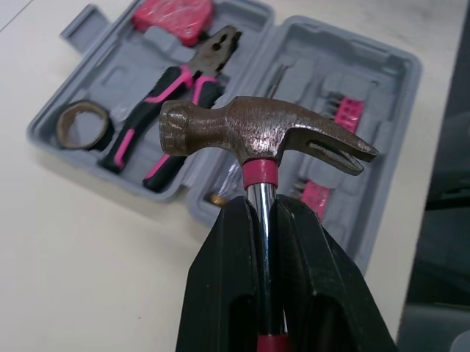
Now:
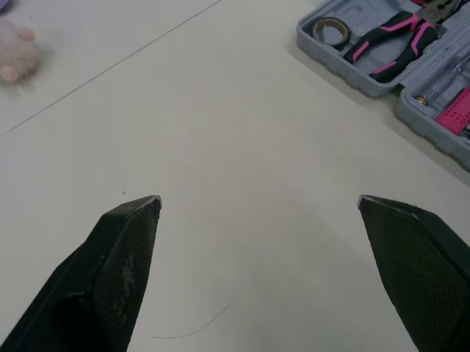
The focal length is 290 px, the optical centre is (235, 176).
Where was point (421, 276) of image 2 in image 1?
on the gripper
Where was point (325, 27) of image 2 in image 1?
[78, 115]
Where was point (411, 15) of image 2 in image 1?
[181, 71]
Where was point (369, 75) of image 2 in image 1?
[143, 182]
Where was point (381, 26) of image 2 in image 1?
[147, 97]
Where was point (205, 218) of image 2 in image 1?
out of view
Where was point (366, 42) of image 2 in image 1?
[130, 131]
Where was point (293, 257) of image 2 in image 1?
out of view
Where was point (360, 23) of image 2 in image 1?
[122, 98]
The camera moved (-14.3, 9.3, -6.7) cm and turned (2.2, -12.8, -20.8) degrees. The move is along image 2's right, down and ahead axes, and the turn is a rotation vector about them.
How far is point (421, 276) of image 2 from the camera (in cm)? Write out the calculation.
Same point in image 1: it moves with the camera, so can't triangulate
Depth ~ 6.9 cm
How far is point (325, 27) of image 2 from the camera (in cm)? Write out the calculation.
Same point in image 1: (78, 115)
Lens distortion: small
With the camera's turn undone = (78, 115) rotated by (-2.2, 12.8, 20.8) degrees = (180, 95)
Disparity in x = 180 - 325 = -145 px
Pixels from centre = 180 - 235 = -55 px
Depth = (focal length * move right - pixels from centre * move ahead) / disparity = (290 * (-14.3) - (-55) * (-6.7)) / (-145) = (-4147 - 368.5) / (-145) = -4515.5 / (-145) = 31.1 cm
